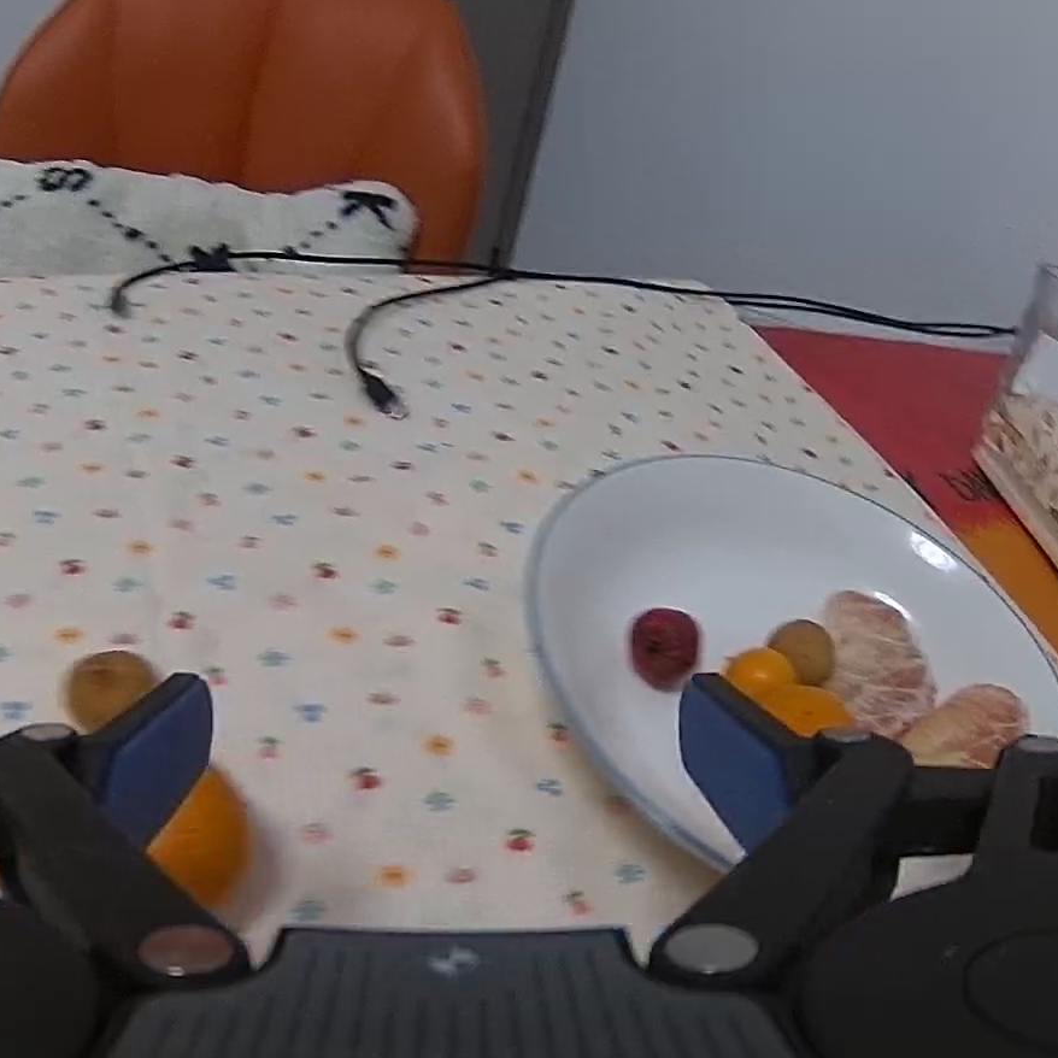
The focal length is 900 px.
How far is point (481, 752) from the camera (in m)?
0.261
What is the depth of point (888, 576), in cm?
33.6
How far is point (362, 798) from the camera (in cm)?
24.0
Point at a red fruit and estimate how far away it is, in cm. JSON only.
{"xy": [663, 640], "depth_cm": 28.1}
